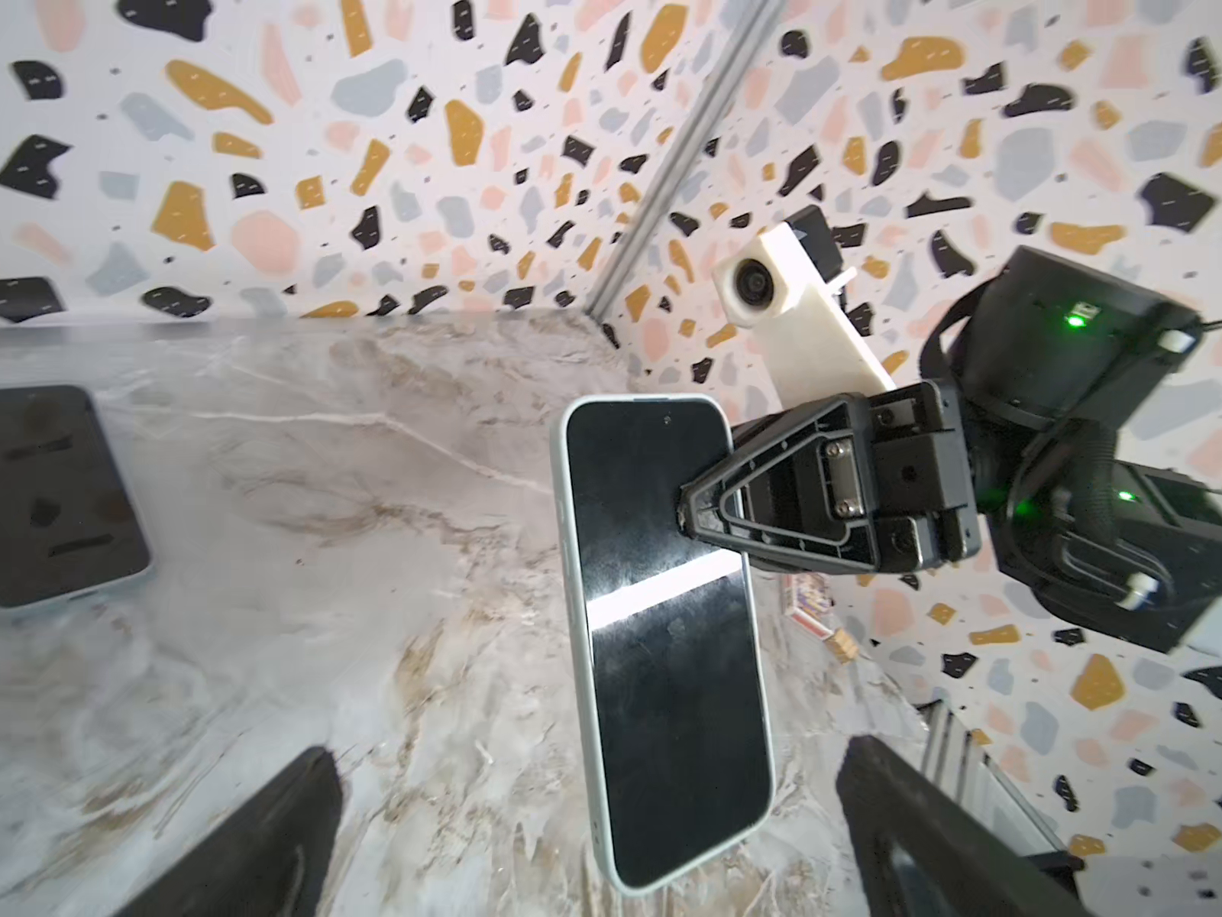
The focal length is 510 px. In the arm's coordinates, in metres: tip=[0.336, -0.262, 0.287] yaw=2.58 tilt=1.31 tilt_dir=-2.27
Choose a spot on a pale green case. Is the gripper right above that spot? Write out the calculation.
Pale green case: pixel (573, 604)
Where the gripper would land: below the image
Error right in the image ≈ 0.015 m
Error up in the image ≈ 0.061 m
Image right, in the arm's axes = (cos(yaw), sin(yaw)) = (cos(2.58), sin(2.58)) = (-0.846, 0.533)
Image up, in the arm's axes = (-sin(yaw), cos(yaw)) = (-0.533, -0.846)
Move = error right × image right + error up × image up = 0.015 × (-0.846, 0.533) + 0.061 × (-0.533, -0.846) = (-0.045, -0.044) m
Target = tip + move = (0.336, -0.262) + (-0.045, -0.044) = (0.291, -0.306) m
Length of the move = √((-0.045)² + (-0.044)²) = 0.063 m
Lined up (within 0.02 m)? 0.063 ≥ 0.02, so no
